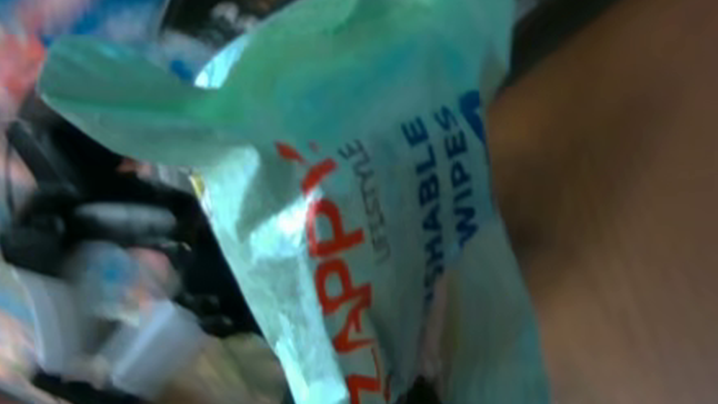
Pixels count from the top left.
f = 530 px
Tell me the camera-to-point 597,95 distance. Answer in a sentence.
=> Its depth is about 35.6 centimeters.
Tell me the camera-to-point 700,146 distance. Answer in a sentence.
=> Its depth is about 26.6 centimeters.
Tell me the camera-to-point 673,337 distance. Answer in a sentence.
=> Its depth is about 22.7 centimeters.
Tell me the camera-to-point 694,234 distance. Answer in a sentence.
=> Its depth is about 24.4 centimeters.
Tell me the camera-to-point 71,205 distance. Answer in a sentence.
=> Its depth is about 37.9 centimeters.
